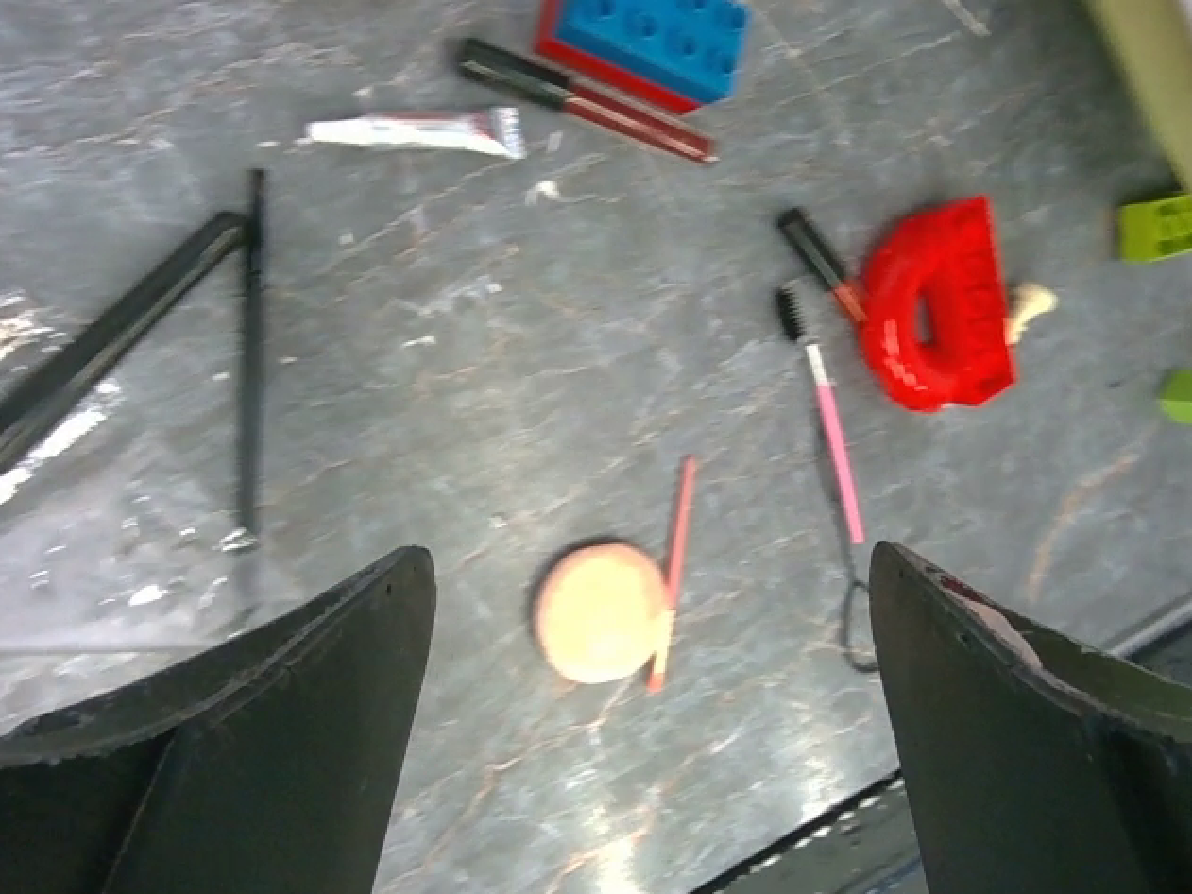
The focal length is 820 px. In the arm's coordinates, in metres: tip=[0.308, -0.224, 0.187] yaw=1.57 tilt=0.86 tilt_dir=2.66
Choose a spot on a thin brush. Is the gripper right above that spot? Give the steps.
Thin brush: pixel (788, 307)
Going straight down, the gripper lands at: (430, 450)
Gap right in the image ≈ 0.157 m
Gap up in the image ≈ 0.053 m
Image right, in the arm's axes = (cos(yaw), sin(yaw)) = (cos(1.57), sin(1.57)) = (0.001, 1.000)
Image up, in the arm's axes = (-sin(yaw), cos(yaw)) = (-1.000, 0.001)
Move = gap right · image right + gap up · image up = 0.157 · (0.001, 1.000) + 0.053 · (-1.000, 0.001) = (-0.053, 0.157) m
Target = tip + move = (0.308, -0.224) + (-0.053, 0.157) = (0.255, -0.067) m
Length of the move = √((-0.053)² + 0.157²) = 0.166 m
Lined up (within 0.02 m)? 0.166 ≥ 0.02, so no
